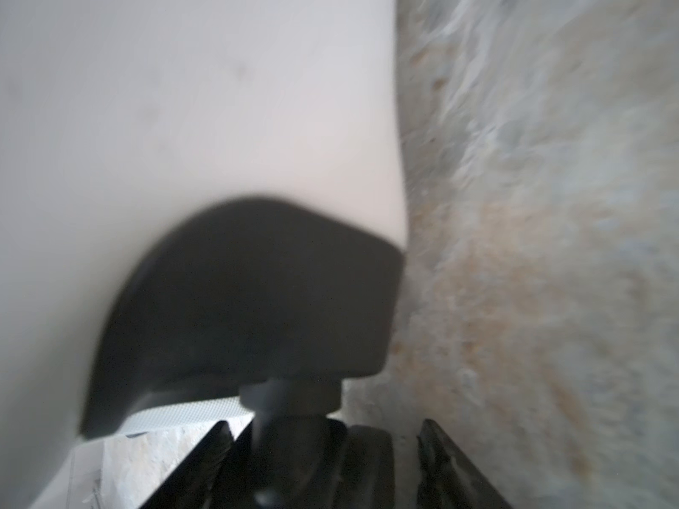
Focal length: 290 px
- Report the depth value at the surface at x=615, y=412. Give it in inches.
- The estimated depth of the surface at x=615, y=412 from the camera is 2.7 in.
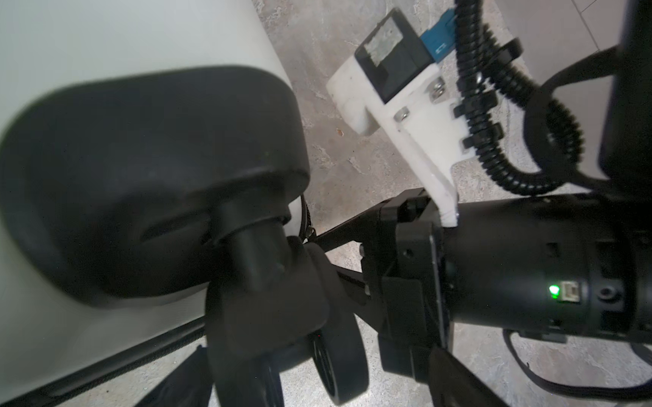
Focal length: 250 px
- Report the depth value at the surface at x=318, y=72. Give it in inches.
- The estimated depth of the surface at x=318, y=72 from the camera is 12.8 in.
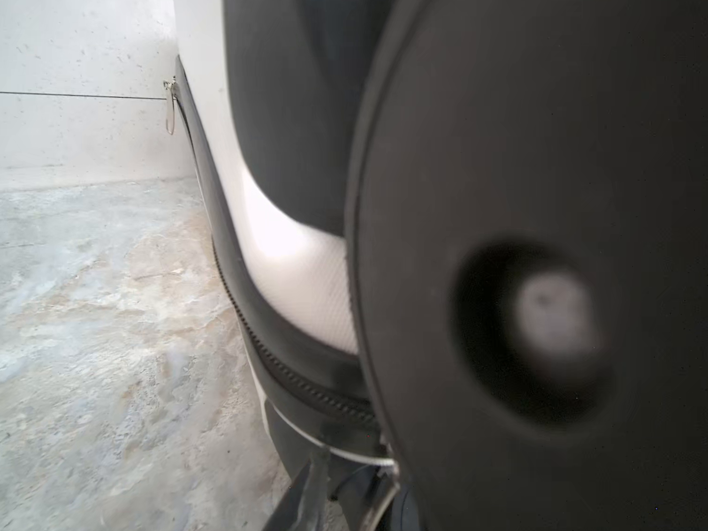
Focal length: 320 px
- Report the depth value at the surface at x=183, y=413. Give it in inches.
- The estimated depth of the surface at x=183, y=413 from the camera is 6.9 in.
